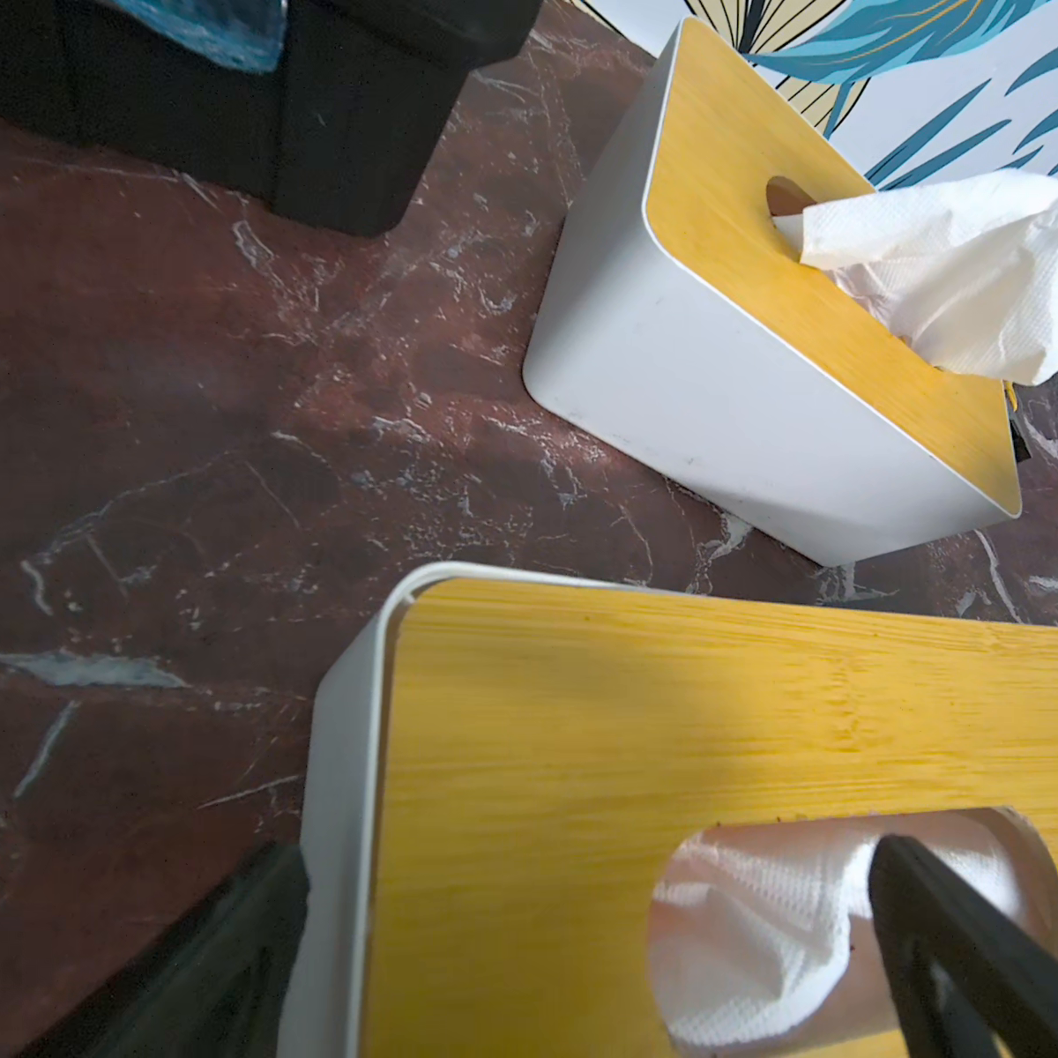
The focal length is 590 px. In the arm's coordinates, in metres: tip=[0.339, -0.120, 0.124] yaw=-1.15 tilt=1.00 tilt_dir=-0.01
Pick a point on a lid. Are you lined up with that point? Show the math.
Lid: pixel (657, 696)
Where the gripper would land, going straight down: (551, 857)
Error right in the image ≈ 0.022 m
Error up in the image ≈ 0.027 m
Image right, in the arm's axes = (cos(yaw), sin(yaw)) = (cos(-1.15), sin(-1.15)) = (0.408, -0.913)
Image up, in the arm's axes = (-sin(yaw), cos(yaw)) = (0.913, 0.408)
Move = error right × image right + error up × image up = 0.022 × (0.408, -0.913) + 0.027 × (0.913, 0.408) = (0.034, -0.009) m
New position = tip + move = (0.339, -0.120) + (0.034, -0.009) = (0.373, -0.129) m
Length of the move = √(0.034² + (-0.009)²) = 0.035 m
Lined up (within 0.02 m)? 0.035 ≥ 0.02, so no
